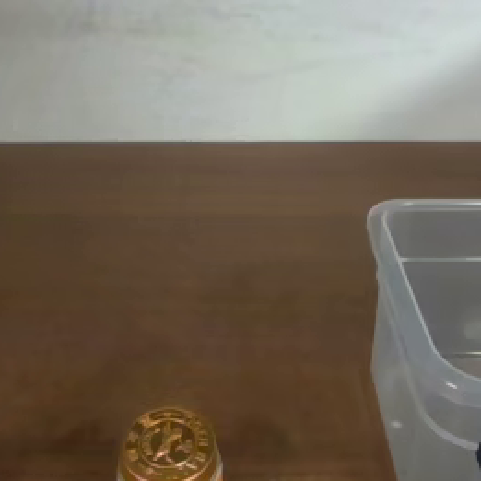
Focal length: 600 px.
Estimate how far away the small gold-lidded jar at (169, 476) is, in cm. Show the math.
Actual size ≈ 4.2 cm
Endpoints: (118, 476), (222, 476)
Apparent size = 222 − 118 = 104 px
Depth = focal length × actual size / apparent size = 600 × 4.2 / 104 = 24.2 cm
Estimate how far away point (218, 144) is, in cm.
64.0
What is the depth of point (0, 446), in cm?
30.6
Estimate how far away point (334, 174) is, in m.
0.572
